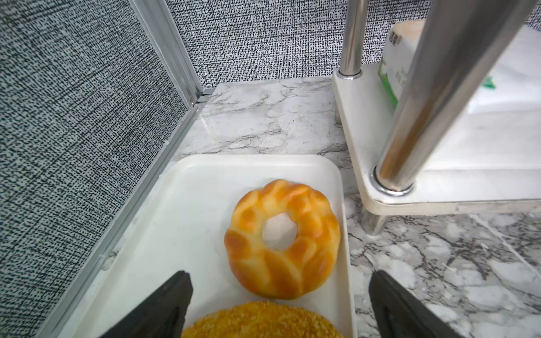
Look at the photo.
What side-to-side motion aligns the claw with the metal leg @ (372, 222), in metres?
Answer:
0.084 metres to the right
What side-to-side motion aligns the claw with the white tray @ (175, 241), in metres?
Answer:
0.105 metres to the left
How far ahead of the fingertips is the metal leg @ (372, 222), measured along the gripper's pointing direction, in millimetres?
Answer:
65 millimetres
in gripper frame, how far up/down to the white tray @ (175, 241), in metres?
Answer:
0.062 metres down
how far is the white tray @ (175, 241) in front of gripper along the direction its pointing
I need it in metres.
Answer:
0.084 metres
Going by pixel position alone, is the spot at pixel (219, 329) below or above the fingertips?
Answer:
below
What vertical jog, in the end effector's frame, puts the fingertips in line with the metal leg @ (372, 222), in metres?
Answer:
0.022 metres down
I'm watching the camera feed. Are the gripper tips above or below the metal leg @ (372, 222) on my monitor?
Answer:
below
